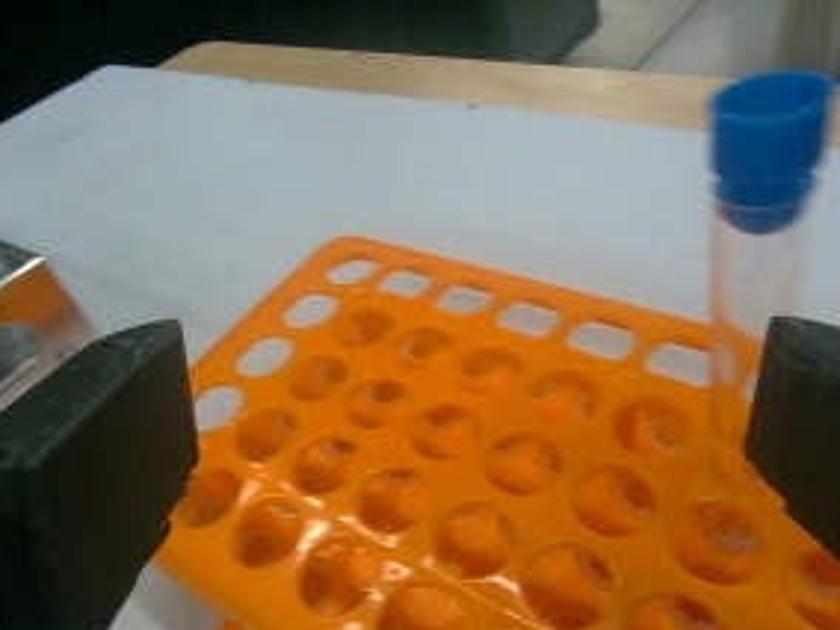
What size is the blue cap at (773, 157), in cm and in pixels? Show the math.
Physical size: about 2.3 cm
Edges: (773, 72), (773, 229)
Size in pixels = 229 - 72 = 157 px
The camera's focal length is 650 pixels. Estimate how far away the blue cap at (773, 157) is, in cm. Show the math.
Depth = focal length * physical size / size in pixels = 650 * 2.3 / 157 = 9.5 cm
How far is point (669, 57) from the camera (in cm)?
183.8
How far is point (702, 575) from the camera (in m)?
0.13
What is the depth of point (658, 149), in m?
0.32
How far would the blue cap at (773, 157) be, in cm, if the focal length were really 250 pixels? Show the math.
Depth = focal length * physical size / size in pixels = 250 * 2.3 / 157 = 3.7 cm
